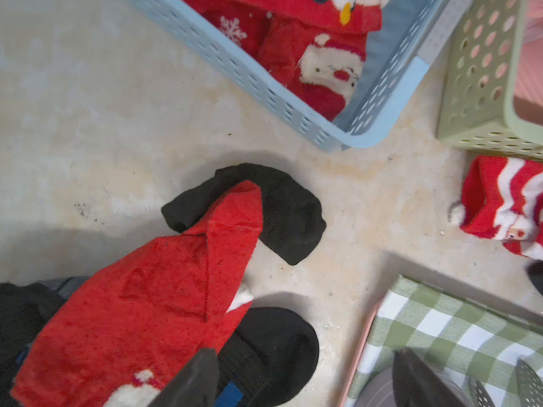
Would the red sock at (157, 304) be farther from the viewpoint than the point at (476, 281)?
no

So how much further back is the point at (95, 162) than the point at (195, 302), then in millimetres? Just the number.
38

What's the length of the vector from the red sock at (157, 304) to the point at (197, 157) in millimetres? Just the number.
111

